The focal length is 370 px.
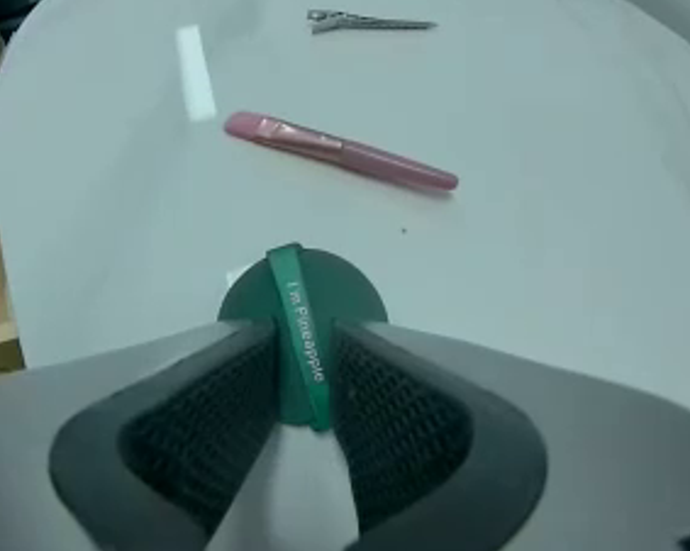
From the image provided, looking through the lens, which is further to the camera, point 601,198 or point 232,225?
point 601,198

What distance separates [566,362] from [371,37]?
20.6 centimetres

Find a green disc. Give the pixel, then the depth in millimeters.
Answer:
(301, 303), 126 millimeters

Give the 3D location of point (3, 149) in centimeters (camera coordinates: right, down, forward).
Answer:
(-17.7, -5.1, 13.9)

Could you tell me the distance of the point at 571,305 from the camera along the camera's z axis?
5.72 inches

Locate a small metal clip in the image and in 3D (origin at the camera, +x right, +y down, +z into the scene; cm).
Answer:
(369,23), at (1.9, -16.1, 20.2)

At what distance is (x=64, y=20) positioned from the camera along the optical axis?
182mm

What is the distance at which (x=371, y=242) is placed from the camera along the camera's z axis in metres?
0.15

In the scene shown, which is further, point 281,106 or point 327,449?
point 281,106

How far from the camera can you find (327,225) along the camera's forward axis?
148mm

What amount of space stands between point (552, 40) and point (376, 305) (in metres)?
0.25

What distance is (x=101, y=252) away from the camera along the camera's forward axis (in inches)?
5.18

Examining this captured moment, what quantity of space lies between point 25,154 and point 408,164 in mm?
189

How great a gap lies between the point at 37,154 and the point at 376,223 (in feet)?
0.55

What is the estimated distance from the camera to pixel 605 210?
0.17 metres

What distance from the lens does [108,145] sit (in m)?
0.15

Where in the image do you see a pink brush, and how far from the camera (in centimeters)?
(342, 152), 15.6 centimeters

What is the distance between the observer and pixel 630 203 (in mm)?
169

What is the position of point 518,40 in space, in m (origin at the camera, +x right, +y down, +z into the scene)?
(0.131, -0.158, 0.217)
